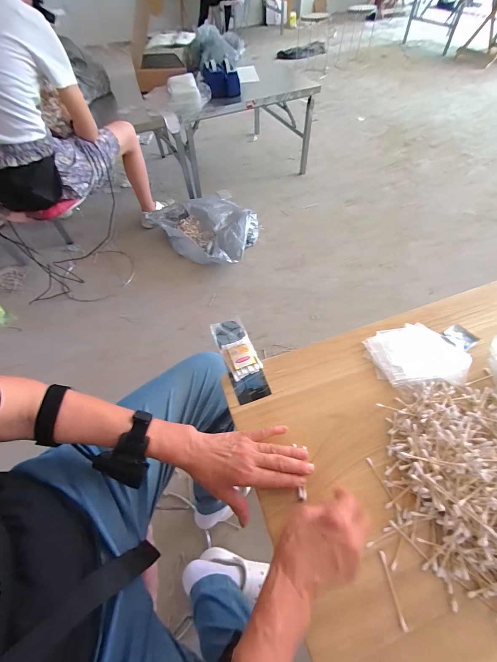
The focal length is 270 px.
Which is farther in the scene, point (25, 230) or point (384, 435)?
point (25, 230)

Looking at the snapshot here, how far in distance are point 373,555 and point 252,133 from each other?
2.622 metres

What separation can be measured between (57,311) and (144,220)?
0.658 m

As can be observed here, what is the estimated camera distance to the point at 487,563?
1.086ft

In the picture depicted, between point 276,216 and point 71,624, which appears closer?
point 71,624

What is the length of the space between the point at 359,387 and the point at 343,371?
3.9 centimetres

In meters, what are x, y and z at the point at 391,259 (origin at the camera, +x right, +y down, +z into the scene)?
(0.705, -0.355, 1.349)

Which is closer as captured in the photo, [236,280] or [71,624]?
[71,624]

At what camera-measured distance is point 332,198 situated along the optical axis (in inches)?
65.88

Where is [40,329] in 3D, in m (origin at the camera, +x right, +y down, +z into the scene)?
(-0.908, -0.006, 1.192)

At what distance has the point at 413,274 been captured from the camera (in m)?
1.288

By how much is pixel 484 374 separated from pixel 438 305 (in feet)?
0.510

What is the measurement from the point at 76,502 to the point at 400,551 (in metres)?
0.418

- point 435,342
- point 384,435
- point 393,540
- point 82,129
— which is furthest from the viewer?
point 82,129

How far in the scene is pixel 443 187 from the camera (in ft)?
5.306

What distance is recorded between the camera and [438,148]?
1.906m

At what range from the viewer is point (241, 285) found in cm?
130.1

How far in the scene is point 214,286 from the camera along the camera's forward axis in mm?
1325

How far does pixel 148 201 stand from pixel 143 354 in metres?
0.849

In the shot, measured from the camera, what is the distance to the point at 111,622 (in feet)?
0.981

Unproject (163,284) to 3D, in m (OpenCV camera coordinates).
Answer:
(-0.433, -0.239, 1.392)

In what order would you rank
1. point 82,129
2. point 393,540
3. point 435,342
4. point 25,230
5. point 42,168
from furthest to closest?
point 25,230
point 82,129
point 42,168
point 435,342
point 393,540

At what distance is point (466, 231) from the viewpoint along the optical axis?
1404 mm
